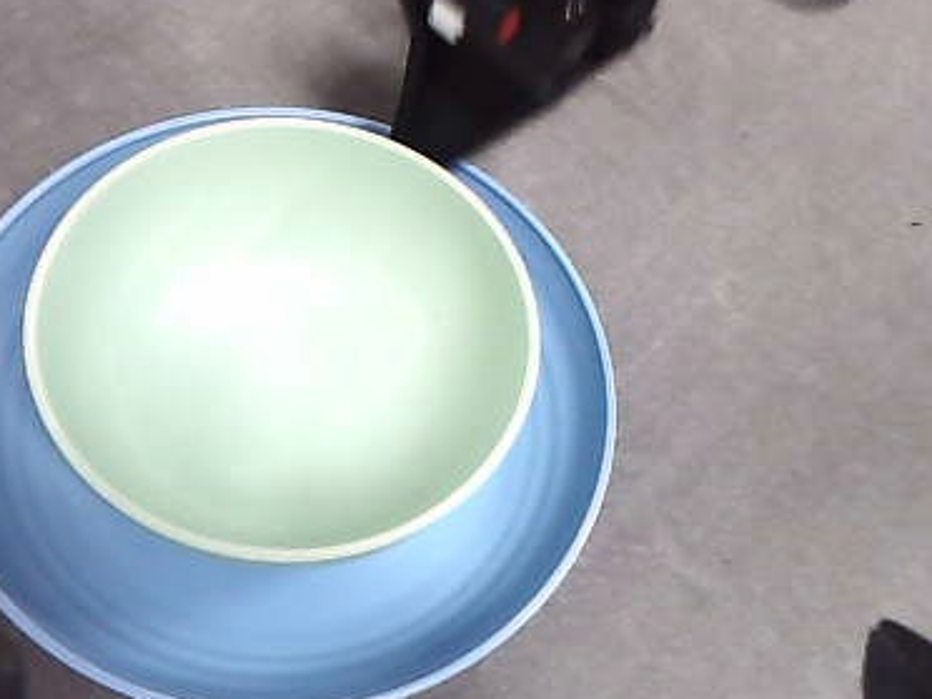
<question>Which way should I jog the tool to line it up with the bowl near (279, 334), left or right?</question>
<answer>left</answer>
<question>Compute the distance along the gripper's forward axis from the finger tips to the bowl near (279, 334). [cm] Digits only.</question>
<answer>22.1</answer>
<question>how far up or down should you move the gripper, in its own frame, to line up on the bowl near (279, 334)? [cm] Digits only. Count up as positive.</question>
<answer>-3.4</answer>
